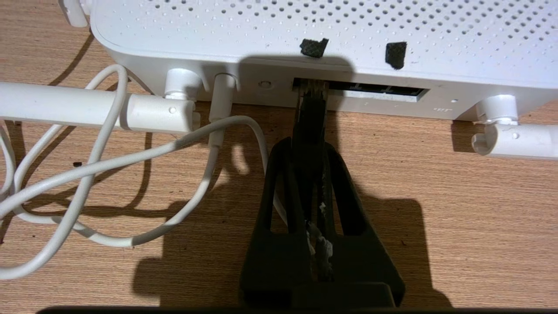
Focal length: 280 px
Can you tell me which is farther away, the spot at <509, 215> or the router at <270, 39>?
The spot at <509, 215>, by depth.
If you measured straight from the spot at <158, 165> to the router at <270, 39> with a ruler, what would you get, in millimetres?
My estimate is 72 millimetres.
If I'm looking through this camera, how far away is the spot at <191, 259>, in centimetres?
I'd say 11.4 centimetres.
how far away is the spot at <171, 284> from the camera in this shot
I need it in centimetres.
11.1 centimetres or so.
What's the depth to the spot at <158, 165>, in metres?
Its depth is about 0.124 metres.
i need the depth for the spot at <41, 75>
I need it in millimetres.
That's 132 millimetres.
